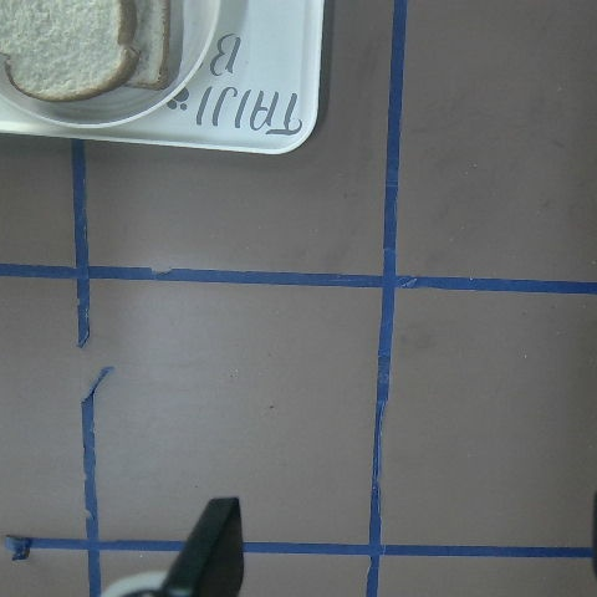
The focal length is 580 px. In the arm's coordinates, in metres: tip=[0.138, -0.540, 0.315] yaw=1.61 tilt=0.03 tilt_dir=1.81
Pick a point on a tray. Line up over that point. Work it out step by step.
Tray: at (259, 69)
Going straight down, the gripper lands at: (373, 329)
Offset right in the image ≈ -0.083 m
Offset up in the image ≈ 0.203 m
Image right, in the arm's axes = (cos(yaw), sin(yaw)) = (cos(1.61), sin(1.61)) = (-0.039, 0.999)
Image up, in the arm's axes = (-sin(yaw), cos(yaw)) = (-0.999, -0.039)
Move = offset right * image right + offset up * image up = -0.083 * (-0.039, 0.999) + 0.203 * (-0.999, -0.039) = (-0.200, -0.091) m
Target = tip + move = (0.138, -0.540) + (-0.200, -0.091) = (-0.062, -0.631) m
Length of the move = sqrt((-0.200)^2 + (-0.091)^2) = 0.220 m
Already lined up (within 0.02 m)? 0.220 >= 0.02, so no
